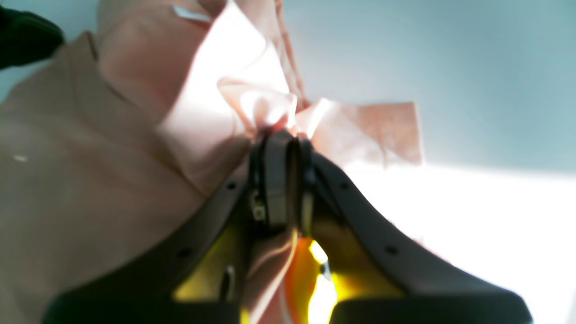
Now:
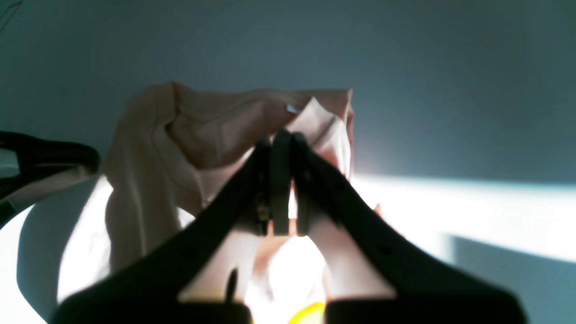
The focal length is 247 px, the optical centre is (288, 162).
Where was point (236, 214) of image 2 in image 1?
on the gripper
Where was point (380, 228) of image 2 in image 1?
on the gripper
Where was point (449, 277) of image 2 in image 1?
on the gripper
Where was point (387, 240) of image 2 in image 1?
on the gripper
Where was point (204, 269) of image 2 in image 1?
on the gripper
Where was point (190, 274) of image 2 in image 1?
on the gripper
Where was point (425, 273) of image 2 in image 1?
on the gripper
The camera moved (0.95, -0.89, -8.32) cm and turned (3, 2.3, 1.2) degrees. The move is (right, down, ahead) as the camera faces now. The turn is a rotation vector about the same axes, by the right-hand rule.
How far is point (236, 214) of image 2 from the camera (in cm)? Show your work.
Same point in image 1: it moves with the camera, so can't triangulate
Depth ≈ 7.1 cm
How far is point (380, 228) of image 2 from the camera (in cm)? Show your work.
Same point in image 1: it moves with the camera, so can't triangulate
Depth ≈ 6.5 cm
